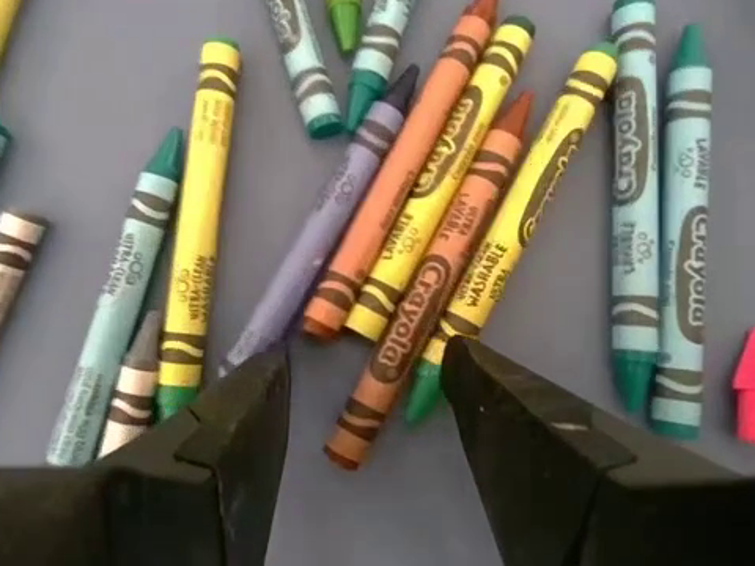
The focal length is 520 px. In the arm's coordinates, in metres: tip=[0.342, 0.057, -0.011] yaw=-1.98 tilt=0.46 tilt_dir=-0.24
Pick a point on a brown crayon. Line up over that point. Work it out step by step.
Brown crayon: at (416, 315)
Spot straight below the gripper: (378, 366)
Offset right in the image ~ 0.008 m
Offset up in the image ~ 0.011 m
Image right, in the arm's axes = (cos(yaw), sin(yaw)) = (cos(-1.98), sin(-1.98)) = (-0.398, -0.917)
Image up, in the arm's axes = (-sin(yaw), cos(yaw)) = (0.917, -0.398)
Move = offset right * image right + offset up * image up = 0.008 * (-0.398, -0.917) + 0.011 * (0.917, -0.398) = (0.007, -0.012) m
New position = tip + move = (0.342, 0.057) + (0.007, -0.012) = (0.349, 0.045) m
Distance to move = sqrt(0.007**2 + (-0.012)**2) = 0.014 m
Lined up already (within 0.02 m)? 0.014 < 0.02, so yes
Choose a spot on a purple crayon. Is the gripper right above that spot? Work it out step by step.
Purple crayon: at (321, 258)
Spot straight below the gripper: (378, 366)
Offset right in the image ~ -0.012 m
Offset up in the image ~ 0.023 m
Image right, in the arm's axes = (cos(yaw), sin(yaw)) = (cos(-1.98), sin(-1.98)) = (-0.398, -0.917)
Image up, in the arm's axes = (-sin(yaw), cos(yaw)) = (0.917, -0.398)
Move = offset right * image right + offset up * image up = -0.012 * (-0.398, -0.917) + 0.023 * (0.917, -0.398) = (0.026, 0.002) m
New position = tip + move = (0.342, 0.057) + (0.026, 0.002) = (0.368, 0.059) m
Distance to move = sqrt(0.026**2 + 0.002**2) = 0.026 m
Lined up (within 0.02 m)? 0.026 >= 0.02, so no
